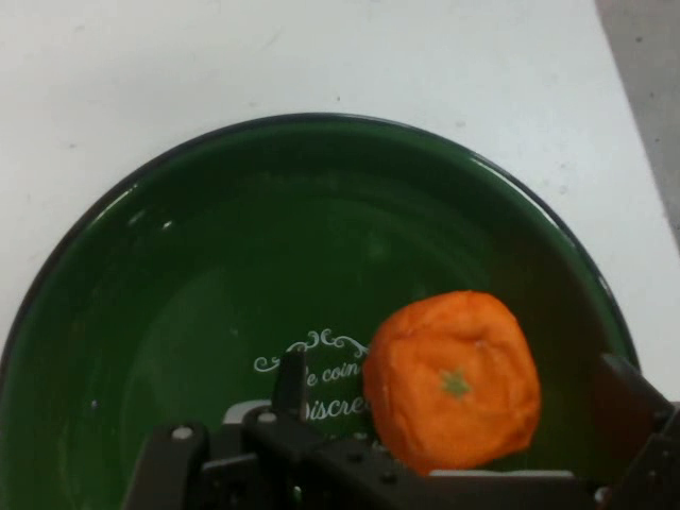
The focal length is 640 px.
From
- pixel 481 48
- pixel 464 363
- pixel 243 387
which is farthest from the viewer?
pixel 481 48

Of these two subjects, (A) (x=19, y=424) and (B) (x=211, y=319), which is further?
(B) (x=211, y=319)

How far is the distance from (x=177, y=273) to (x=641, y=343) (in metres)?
0.181

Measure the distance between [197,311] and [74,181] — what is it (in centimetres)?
8.1

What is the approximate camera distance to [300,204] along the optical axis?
0.261 meters

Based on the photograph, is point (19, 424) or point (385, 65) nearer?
point (19, 424)

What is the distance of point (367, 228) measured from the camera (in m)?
0.260

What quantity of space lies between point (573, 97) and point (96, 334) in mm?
213

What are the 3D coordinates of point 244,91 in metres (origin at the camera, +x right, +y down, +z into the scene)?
(-0.042, -0.071, 0.281)

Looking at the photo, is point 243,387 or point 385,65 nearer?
point 243,387

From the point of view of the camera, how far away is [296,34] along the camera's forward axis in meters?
0.286

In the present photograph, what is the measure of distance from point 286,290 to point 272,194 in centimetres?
3.9

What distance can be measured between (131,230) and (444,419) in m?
0.134

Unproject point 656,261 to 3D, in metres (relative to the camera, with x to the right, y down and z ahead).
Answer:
(0.123, 0.003, 0.253)

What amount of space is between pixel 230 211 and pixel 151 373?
7.0 cm

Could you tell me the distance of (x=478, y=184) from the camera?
0.807ft

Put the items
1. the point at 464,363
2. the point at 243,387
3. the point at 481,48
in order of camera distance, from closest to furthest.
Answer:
the point at 464,363, the point at 243,387, the point at 481,48

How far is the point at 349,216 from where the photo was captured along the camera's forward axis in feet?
0.855

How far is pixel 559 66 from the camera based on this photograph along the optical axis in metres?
0.274

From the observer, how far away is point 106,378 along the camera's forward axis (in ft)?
0.802

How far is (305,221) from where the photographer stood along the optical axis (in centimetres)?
26.1

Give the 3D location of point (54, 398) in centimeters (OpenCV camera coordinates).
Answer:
(-10.4, 5.3, 23.5)

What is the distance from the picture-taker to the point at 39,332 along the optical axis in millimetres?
232
